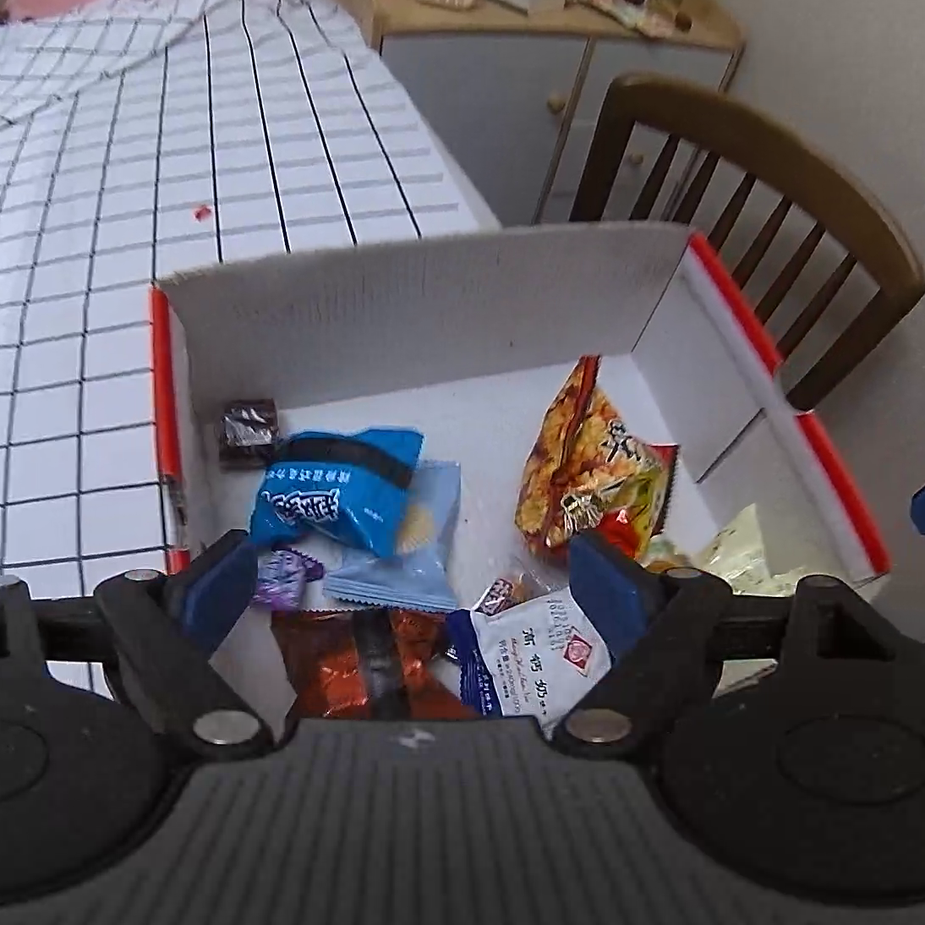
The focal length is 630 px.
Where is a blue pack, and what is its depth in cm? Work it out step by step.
Position in the image: (333, 484)
Opposite edges: (262, 480), (406, 494)
Size in pixels = √((406 − 262)² + (494 − 480)²) = 145 px
Real size ≈ 6.5 cm
Depth = focal length × real size / size in pixels = 630 × 6.5 / 145 = 28.2 cm
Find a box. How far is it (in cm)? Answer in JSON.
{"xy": [455, 339], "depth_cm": 33.7}
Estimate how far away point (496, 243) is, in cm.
29.0
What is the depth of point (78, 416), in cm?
32.8
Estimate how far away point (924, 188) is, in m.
0.583
